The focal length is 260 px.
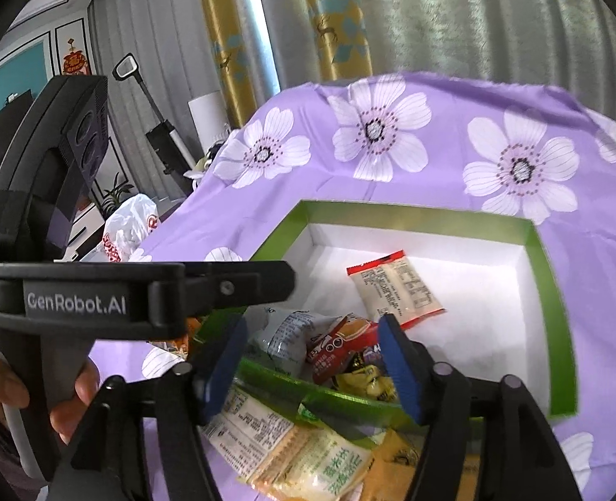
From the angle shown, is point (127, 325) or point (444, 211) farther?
point (444, 211)

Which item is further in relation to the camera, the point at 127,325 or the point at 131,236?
the point at 131,236

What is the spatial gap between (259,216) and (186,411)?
14.69 inches

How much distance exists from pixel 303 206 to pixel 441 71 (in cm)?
79.1

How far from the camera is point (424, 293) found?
226 mm

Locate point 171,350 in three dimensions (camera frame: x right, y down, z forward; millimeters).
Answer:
(-142, 103, 222)

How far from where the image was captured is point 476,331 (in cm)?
18.9

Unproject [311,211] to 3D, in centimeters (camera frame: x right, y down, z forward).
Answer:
(0.4, -4.6, 30.2)

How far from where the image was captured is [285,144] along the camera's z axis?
0.579 meters

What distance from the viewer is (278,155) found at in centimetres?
59.1

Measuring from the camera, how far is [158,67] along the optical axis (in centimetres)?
105.3

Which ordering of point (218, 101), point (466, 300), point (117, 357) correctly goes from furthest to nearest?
point (218, 101) → point (117, 357) → point (466, 300)

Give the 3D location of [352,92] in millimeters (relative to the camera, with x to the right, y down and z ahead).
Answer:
(88, -321, 441)

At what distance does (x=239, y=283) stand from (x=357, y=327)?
0.364 ft

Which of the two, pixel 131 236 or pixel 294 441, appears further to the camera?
pixel 131 236

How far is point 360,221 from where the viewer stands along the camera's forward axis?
0.282m

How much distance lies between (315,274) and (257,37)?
1.025 m

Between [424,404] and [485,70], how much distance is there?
3.046 ft

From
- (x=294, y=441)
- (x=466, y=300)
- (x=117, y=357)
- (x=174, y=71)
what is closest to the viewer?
(x=294, y=441)

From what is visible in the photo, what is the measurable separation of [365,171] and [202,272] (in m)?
0.480

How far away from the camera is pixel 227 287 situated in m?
0.088

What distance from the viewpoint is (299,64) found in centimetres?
82.5

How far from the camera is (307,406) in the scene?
0.161m
